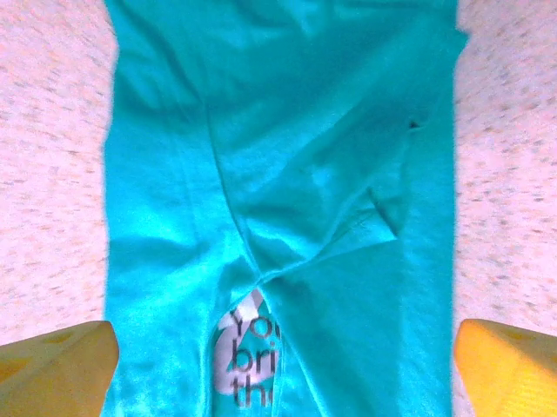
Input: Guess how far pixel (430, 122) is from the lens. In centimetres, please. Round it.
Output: 19 cm
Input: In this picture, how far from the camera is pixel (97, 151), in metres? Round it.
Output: 0.22 m
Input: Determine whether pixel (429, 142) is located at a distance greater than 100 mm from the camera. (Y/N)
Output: Y
